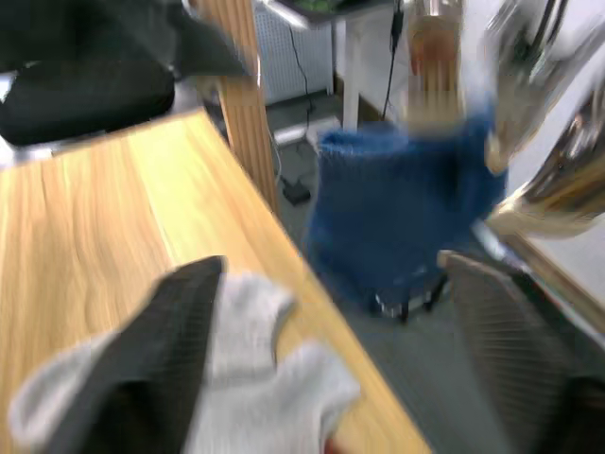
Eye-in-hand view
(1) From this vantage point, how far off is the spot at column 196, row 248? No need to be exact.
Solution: Around 34 centimeters.
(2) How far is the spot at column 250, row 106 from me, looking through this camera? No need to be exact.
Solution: Close to 41 centimeters.
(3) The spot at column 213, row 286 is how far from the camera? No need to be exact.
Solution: Roughly 9 centimeters.
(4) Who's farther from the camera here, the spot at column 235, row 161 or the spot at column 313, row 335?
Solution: the spot at column 235, row 161
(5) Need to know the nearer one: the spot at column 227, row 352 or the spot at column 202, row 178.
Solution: The nearer one is the spot at column 227, row 352.
